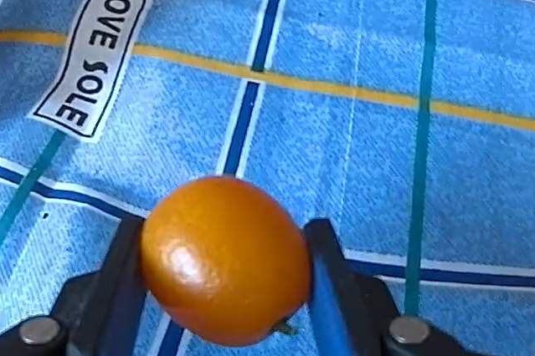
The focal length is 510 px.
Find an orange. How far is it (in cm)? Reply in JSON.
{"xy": [227, 270], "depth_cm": 9.5}
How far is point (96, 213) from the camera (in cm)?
18.9
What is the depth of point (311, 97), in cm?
22.5
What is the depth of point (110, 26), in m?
0.247
